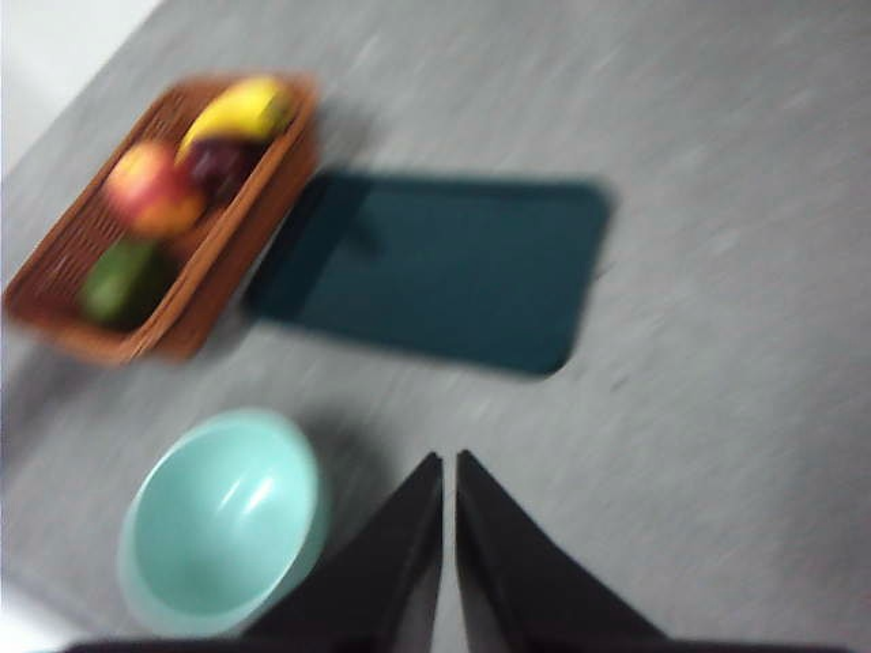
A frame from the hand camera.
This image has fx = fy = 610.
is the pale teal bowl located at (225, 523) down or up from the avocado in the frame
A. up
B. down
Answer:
B. down
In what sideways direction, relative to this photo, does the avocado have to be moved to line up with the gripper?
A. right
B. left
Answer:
A. right
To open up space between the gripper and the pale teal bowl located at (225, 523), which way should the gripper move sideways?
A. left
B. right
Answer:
B. right
